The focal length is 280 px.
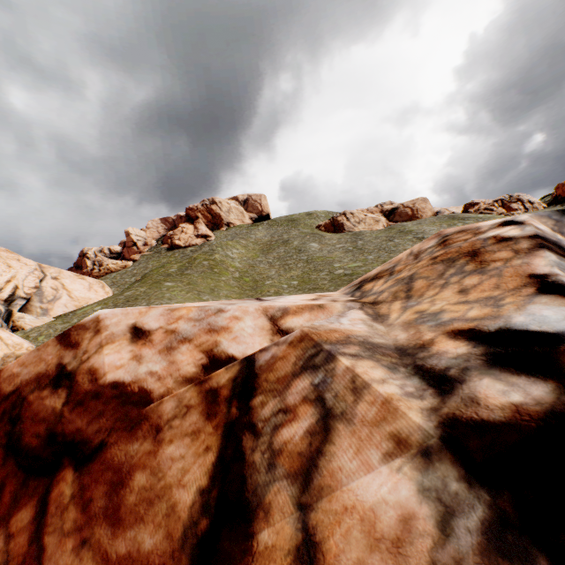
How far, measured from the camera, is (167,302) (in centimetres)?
2484

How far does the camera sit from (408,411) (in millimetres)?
2373

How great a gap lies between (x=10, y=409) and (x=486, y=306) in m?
6.58

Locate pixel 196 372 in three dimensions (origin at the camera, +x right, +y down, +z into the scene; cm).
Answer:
(-122, 128, 401)

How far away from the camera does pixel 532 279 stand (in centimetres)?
330

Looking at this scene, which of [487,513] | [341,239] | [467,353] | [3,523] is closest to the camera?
[487,513]

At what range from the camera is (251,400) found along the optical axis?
3189mm

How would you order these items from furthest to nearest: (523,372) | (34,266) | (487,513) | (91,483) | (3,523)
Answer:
(34,266), (3,523), (91,483), (523,372), (487,513)

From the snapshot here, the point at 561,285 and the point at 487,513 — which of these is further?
the point at 561,285

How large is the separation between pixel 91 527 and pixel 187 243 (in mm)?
75671

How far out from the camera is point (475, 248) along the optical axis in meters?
4.47

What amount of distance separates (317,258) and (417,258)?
38.1 metres

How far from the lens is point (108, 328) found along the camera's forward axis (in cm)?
447

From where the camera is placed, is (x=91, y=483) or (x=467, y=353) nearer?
(x=467, y=353)

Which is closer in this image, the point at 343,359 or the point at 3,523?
the point at 343,359

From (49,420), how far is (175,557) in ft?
8.67

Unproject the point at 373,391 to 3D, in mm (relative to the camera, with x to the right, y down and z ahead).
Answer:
(843, 1006, 2607)

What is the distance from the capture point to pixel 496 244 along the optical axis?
14.2ft

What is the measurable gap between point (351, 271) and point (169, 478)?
32213 millimetres

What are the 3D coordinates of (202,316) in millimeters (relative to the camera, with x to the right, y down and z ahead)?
(-1302, 554, 4605)

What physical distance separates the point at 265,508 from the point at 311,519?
464mm

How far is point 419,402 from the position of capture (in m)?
2.51

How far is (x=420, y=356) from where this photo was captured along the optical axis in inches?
120
